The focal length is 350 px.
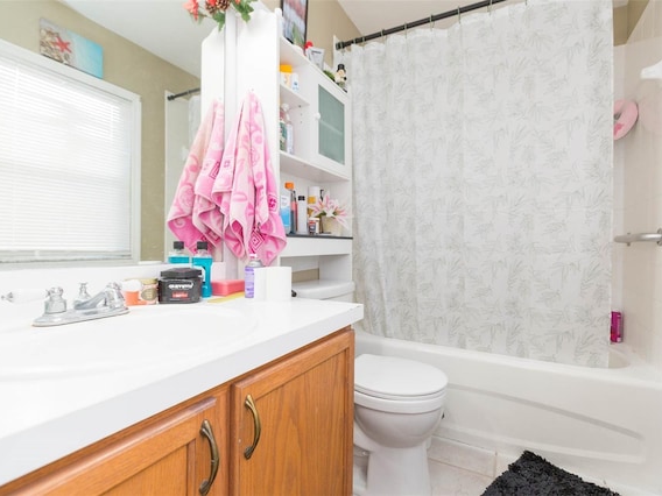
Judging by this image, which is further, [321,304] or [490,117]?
[490,117]

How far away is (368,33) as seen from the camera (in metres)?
2.47

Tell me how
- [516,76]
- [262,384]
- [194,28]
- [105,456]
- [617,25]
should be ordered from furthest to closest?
[617,25]
[516,76]
[194,28]
[262,384]
[105,456]

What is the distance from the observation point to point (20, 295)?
0.74m

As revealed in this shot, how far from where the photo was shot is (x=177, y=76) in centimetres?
120

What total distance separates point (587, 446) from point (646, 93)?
1657 millimetres

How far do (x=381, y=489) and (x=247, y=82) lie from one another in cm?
166

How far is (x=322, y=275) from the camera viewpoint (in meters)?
1.98

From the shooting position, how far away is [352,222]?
1.94 m

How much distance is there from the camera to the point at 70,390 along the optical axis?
45 centimetres

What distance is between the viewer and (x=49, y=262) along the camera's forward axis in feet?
2.92

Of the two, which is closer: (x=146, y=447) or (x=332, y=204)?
(x=146, y=447)

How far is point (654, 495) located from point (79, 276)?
2.07 metres

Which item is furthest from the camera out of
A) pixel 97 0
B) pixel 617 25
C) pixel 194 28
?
pixel 617 25

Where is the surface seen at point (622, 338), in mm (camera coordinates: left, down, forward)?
(-1627, 503, 1878)

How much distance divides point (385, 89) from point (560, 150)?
90 centimetres

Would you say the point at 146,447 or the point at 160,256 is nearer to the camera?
the point at 146,447

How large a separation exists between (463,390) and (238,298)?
45.5 inches

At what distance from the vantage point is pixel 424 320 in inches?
69.7

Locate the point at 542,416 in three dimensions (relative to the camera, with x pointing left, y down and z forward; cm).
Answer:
(-91, 72, 146)

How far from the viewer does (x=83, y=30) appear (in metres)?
0.94

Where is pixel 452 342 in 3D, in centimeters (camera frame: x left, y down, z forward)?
(-61, 47, 172)

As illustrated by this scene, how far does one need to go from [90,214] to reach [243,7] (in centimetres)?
90
